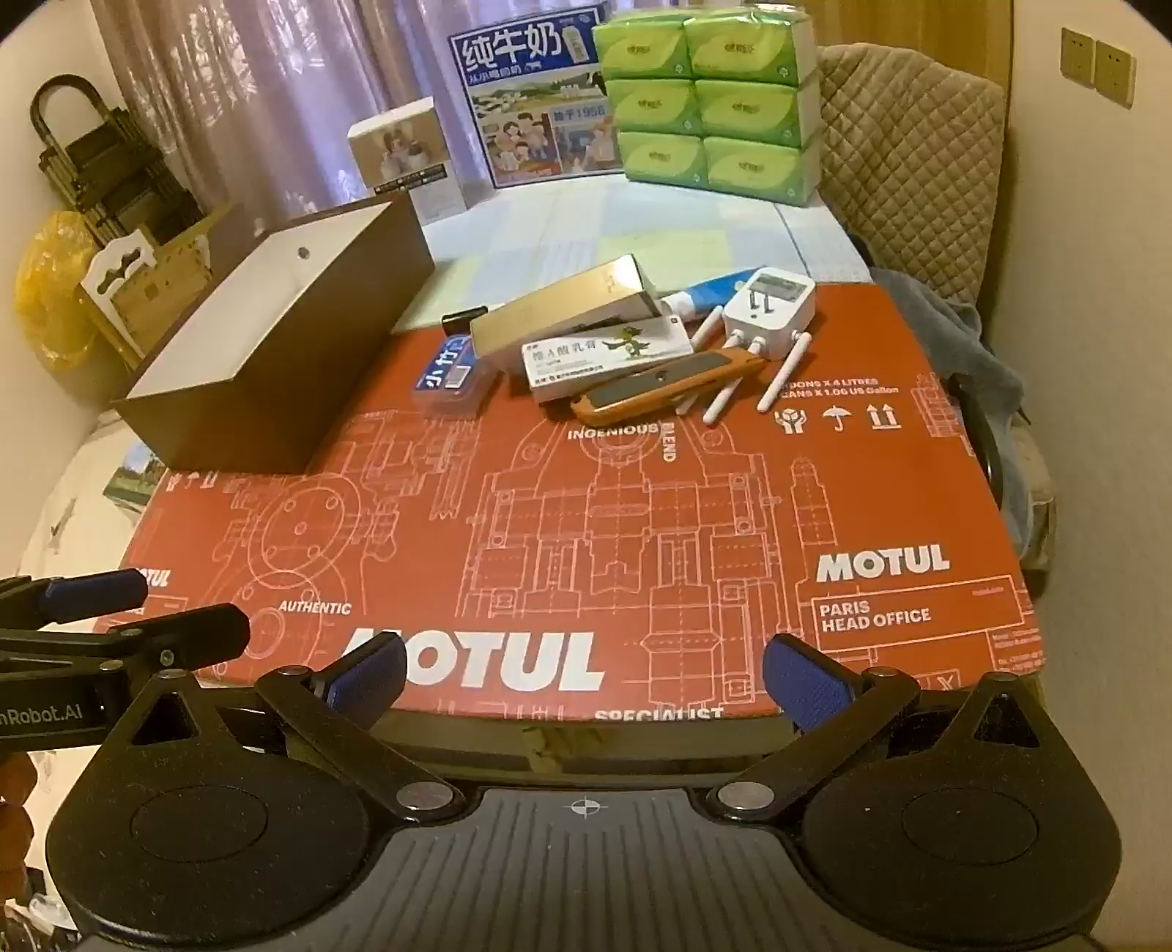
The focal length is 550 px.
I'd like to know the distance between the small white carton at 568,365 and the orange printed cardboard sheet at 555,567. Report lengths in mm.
I'd say 153 millimeters.
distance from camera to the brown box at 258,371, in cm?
38.0 centimeters, roughly.
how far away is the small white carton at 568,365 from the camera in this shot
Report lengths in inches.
It's roughly 15.7 inches from the lens.
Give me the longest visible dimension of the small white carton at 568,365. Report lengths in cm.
It's 12.7 centimeters long.
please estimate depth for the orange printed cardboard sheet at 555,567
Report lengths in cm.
I'd say 34.4 centimeters.
